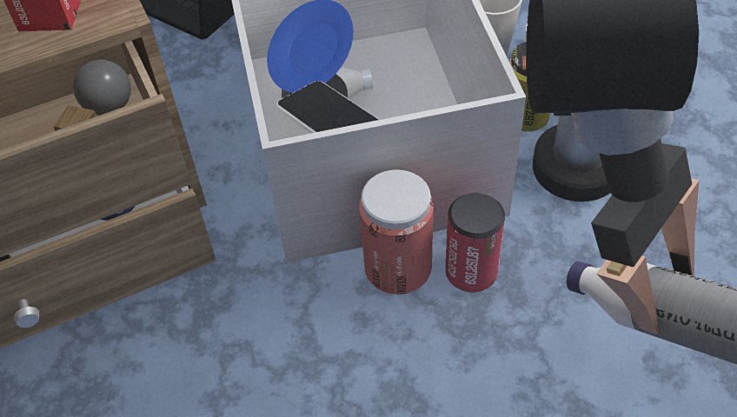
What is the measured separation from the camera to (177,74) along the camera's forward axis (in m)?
1.349

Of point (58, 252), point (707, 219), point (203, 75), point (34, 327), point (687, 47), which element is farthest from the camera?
point (203, 75)

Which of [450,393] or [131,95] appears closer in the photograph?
[450,393]

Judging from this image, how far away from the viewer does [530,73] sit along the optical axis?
0.633m

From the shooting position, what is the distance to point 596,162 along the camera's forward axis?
3.722 feet

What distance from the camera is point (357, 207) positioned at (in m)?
1.063

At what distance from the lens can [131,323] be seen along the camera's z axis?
1.075 metres

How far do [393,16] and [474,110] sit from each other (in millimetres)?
429

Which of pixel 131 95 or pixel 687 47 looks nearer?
pixel 687 47

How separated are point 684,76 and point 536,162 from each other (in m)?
0.595

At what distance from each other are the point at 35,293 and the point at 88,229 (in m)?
0.103

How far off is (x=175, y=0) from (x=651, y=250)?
85.4 centimetres

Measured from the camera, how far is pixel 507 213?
3.758ft

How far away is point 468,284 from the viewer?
41.87 inches

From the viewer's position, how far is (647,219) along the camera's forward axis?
68.0 cm

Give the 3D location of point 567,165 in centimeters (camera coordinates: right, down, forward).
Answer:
(26.3, -5.7, 114.7)

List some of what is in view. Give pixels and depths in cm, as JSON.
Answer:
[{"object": "jar", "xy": [396, 231], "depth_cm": 97.9}, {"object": "phone", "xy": [322, 109], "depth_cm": 113.9}]

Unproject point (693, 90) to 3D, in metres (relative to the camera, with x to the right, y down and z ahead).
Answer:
(0.478, -0.173, 1.278)
